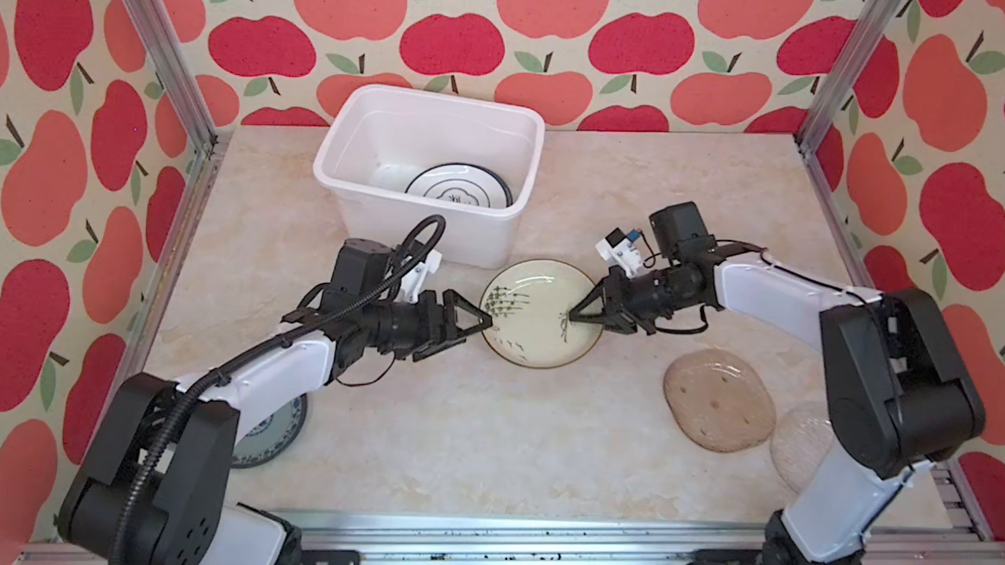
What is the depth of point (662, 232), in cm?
81.7
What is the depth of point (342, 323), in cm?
67.7
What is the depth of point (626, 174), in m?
1.177
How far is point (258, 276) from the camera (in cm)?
103.8
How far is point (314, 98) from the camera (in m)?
1.205
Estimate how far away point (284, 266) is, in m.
1.056
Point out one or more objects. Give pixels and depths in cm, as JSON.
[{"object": "brown glass plate", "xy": [717, 398], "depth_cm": 90.8}]
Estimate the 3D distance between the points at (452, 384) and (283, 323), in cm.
34.6
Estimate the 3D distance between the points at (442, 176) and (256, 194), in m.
0.346
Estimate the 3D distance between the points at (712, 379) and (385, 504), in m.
0.493
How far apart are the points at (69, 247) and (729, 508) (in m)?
0.944
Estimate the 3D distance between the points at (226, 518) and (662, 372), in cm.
62.5
